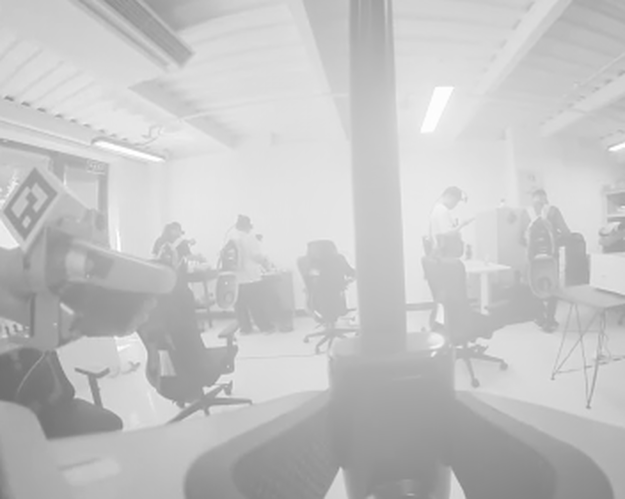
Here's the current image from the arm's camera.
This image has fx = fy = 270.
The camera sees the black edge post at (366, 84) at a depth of 0.09 m.
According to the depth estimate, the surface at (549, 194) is 2.96 m from the camera.
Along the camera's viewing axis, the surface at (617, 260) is 0.95 m out.
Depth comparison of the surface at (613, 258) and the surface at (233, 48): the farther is the surface at (233, 48).
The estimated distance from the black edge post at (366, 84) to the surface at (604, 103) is 3.82 m.
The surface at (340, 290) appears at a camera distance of 2.60 m.
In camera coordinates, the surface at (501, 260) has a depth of 2.86 m.
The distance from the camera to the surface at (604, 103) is 1.64 m.
